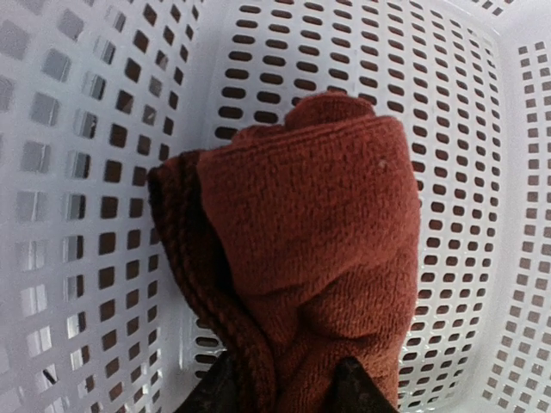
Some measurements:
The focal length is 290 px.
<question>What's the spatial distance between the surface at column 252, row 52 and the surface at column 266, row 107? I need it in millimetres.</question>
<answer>29 millimeters</answer>
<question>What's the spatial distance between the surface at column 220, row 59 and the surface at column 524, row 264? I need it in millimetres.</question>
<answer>208 millimeters</answer>
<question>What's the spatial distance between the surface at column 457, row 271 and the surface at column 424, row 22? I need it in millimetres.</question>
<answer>150 millimeters</answer>
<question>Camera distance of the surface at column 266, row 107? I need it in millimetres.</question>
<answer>124 millimeters</answer>
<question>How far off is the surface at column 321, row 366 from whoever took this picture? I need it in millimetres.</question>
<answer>77 millimeters</answer>
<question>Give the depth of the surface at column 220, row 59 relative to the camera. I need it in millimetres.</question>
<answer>118 millimeters</answer>
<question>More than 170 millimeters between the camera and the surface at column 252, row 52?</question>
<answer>No</answer>
